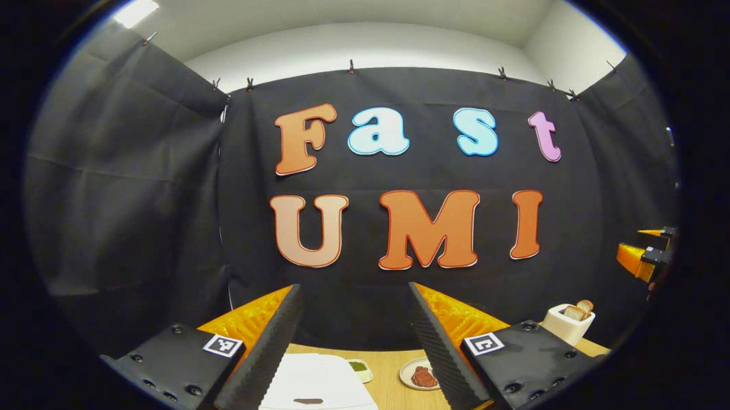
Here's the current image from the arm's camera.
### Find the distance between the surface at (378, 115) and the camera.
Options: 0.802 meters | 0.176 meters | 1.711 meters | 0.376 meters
0.802 meters

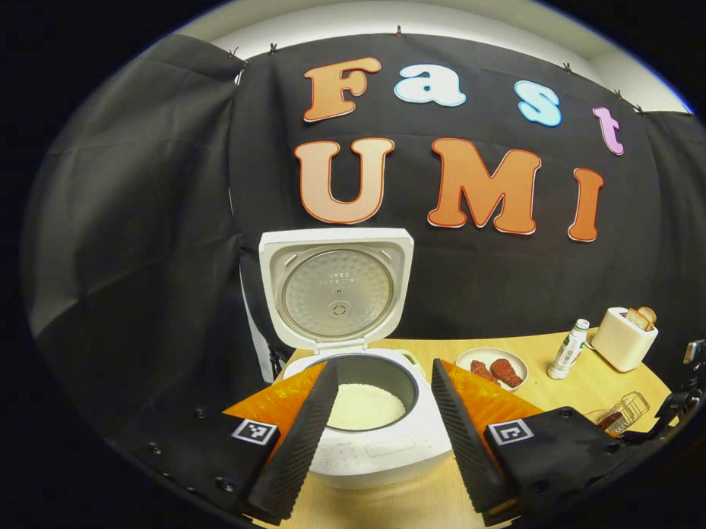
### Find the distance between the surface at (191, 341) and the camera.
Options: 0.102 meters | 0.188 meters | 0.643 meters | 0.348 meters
0.643 meters

